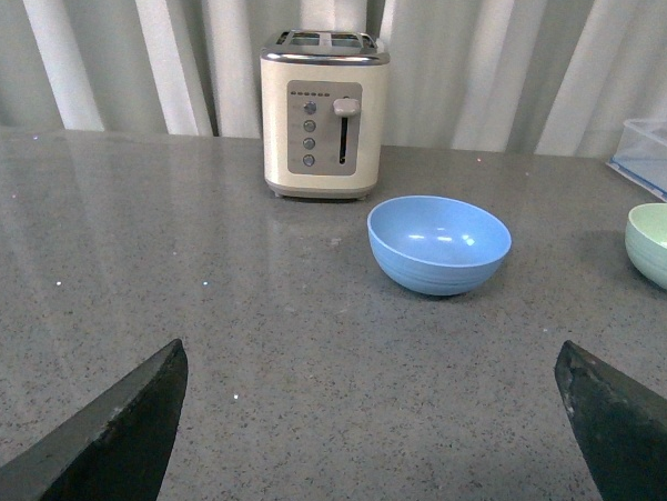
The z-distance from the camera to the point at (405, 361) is 34.2 cm.
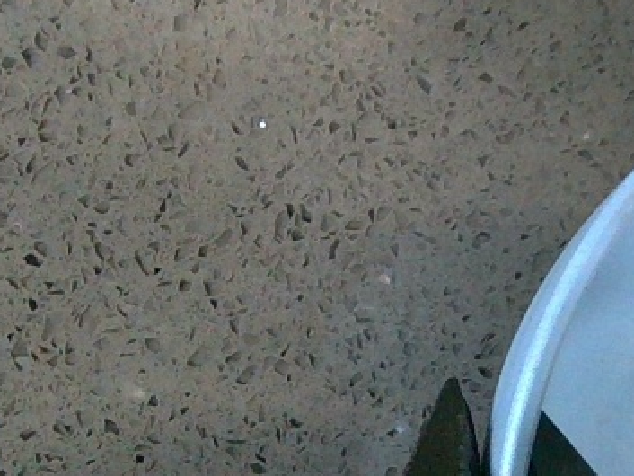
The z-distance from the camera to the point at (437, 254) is 13.6 cm.
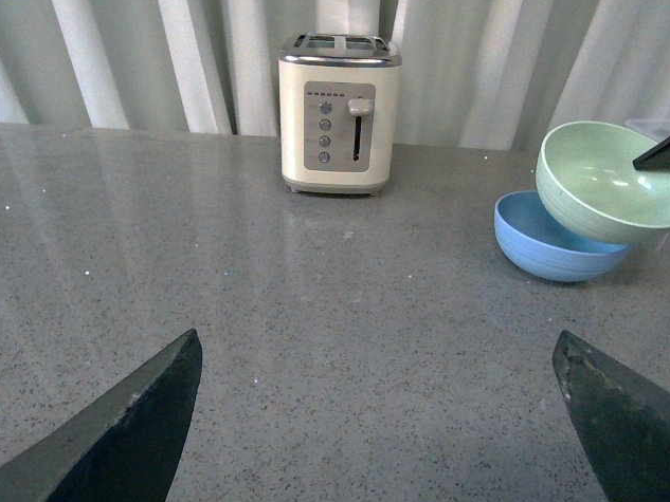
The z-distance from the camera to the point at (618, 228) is 34.3 cm.
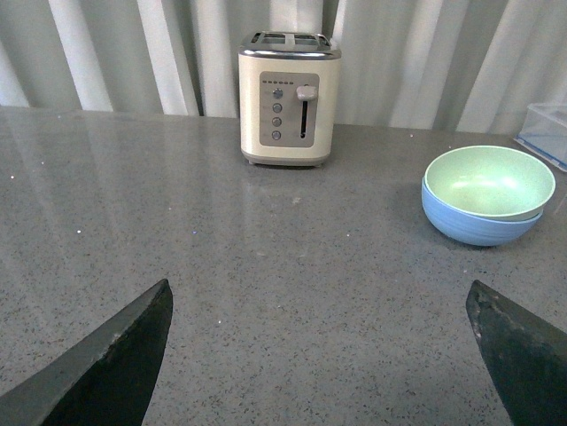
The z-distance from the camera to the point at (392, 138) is 73.0 cm.
